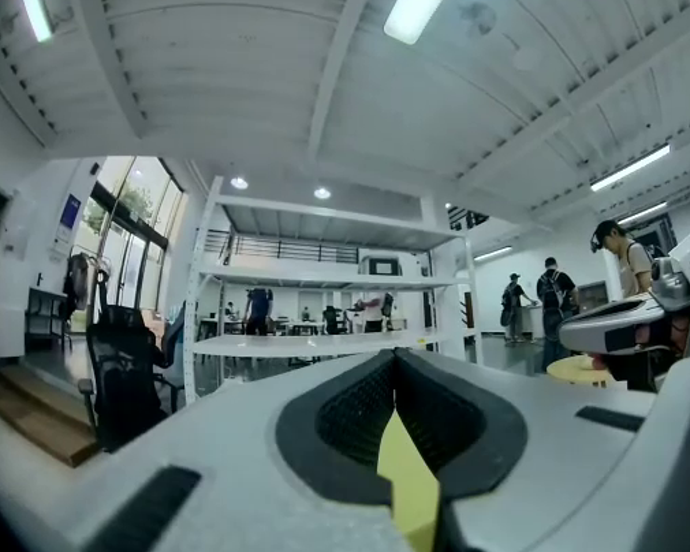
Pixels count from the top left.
Q1. From this vantage point, how far off is the spot at 347,137 (cm)? Roughly is fine. Write numbers in words.
A1. one hundred seventy-eight centimetres

Q2. please estimate depth for the spot at 528,86
Give it in cm. Roughly is fine. Write numbers in words.
A2. eighty-one centimetres

Q3. farther from camera: the spot at 422,153 than the spot at 291,93? Reply YES or NO.
A3. YES

Q4. how far away is the spot at 198,272 from the camera in this shot
Give it in cm. Roughly is fine. Write numbers in words.
A4. one hundred four centimetres

Q5. Tell me the distance between the camera and the spot at 559,146. Give it in cm. Roughly is fine. Write numbers in words.
A5. one hundred twenty-five centimetres

